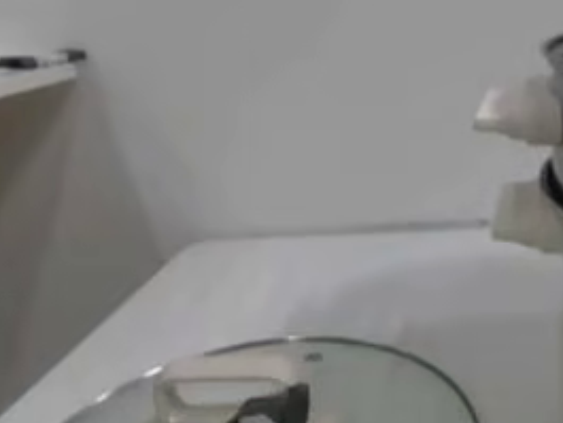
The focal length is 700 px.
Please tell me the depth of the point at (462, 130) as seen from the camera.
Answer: Estimated at 70.2 cm.
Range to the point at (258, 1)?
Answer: 72.7 cm, roughly.
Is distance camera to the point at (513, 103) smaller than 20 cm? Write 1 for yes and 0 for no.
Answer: 0
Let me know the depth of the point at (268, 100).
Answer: 75.7 cm.
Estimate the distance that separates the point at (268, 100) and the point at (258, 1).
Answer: Best guess: 10.1 cm.
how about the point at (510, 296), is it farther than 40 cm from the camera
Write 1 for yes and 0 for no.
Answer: 1
